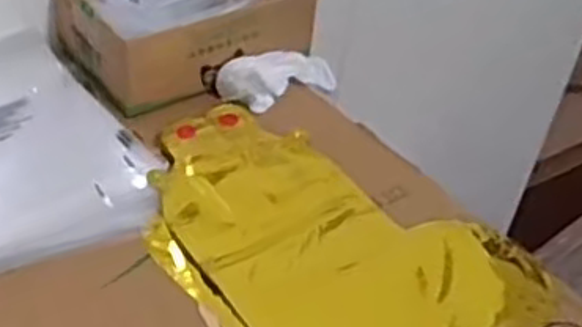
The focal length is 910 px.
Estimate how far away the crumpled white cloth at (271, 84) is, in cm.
74.0
